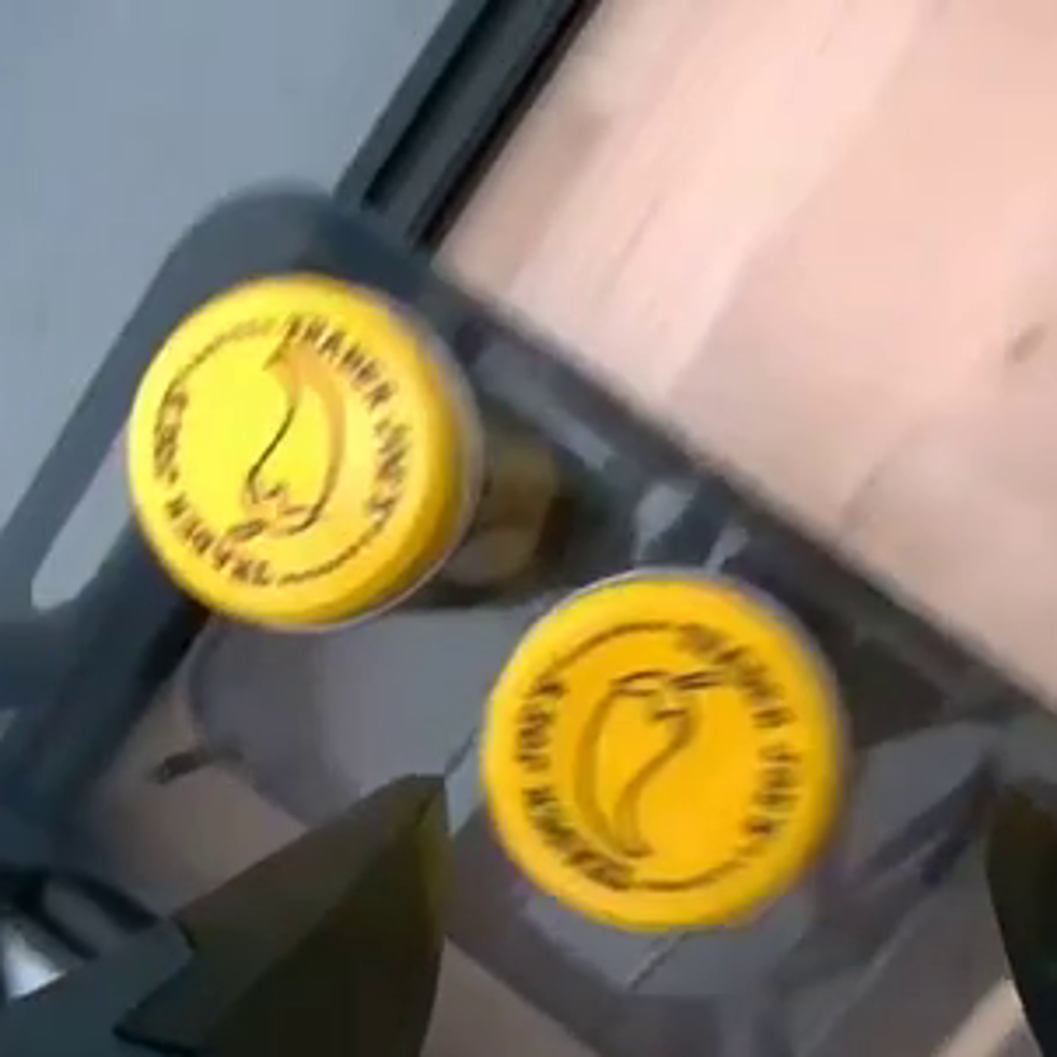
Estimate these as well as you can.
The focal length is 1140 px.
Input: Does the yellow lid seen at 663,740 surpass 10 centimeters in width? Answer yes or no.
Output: No
